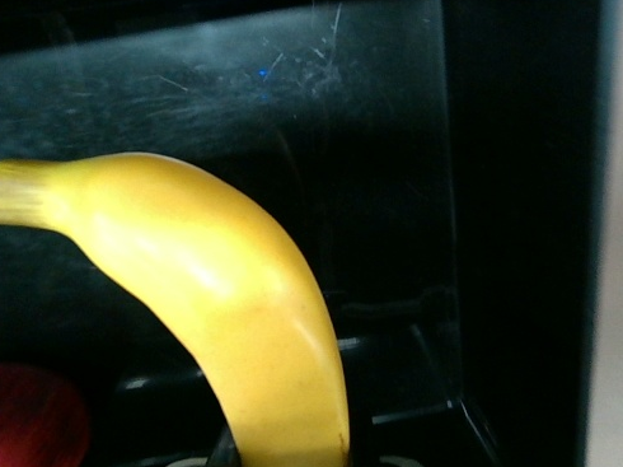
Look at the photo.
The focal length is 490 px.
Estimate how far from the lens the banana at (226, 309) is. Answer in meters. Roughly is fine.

0.12 meters

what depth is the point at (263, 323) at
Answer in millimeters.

120 millimeters

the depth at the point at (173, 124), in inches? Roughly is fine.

8 inches

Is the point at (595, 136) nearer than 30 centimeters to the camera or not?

yes

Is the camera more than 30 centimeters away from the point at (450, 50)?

no

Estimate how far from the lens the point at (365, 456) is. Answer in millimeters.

125 millimeters

